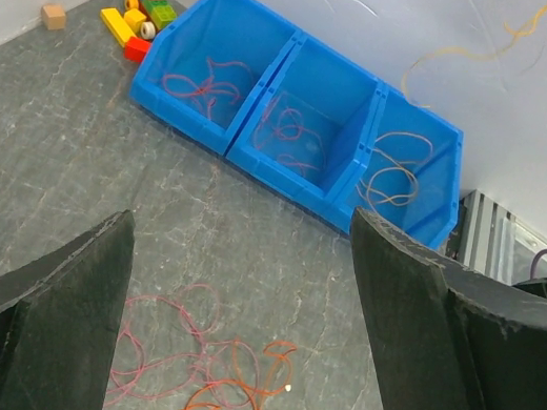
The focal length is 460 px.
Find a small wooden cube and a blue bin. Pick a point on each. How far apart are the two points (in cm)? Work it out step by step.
Small wooden cube: pixel (53, 11), depth ≈ 65.3 cm
Blue bin: pixel (217, 53), depth ≈ 77.1 cm
Offset across the image ≈ 23.2 cm
Depth offset = 77.1 - 65.3 = 11.8 cm
Total distance = sqrt(offset across the image^2 + depth offset^2) = sqrt(23.2^2 + 11.8^2) = 26.0 cm
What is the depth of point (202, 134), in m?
0.61
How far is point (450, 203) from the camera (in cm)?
61.8
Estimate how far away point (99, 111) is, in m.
0.61
